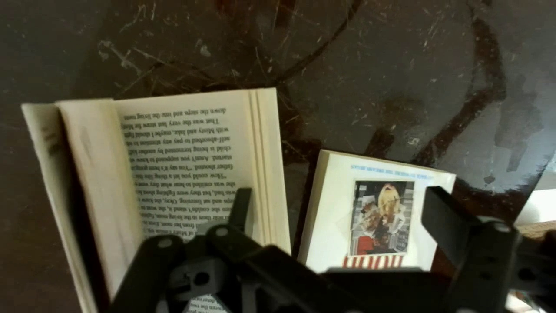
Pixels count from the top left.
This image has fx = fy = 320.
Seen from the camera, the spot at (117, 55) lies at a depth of 19.3 centimeters.
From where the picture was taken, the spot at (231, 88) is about 20.9 centimeters away.
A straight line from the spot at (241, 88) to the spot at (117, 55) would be 7.7 centimeters long.
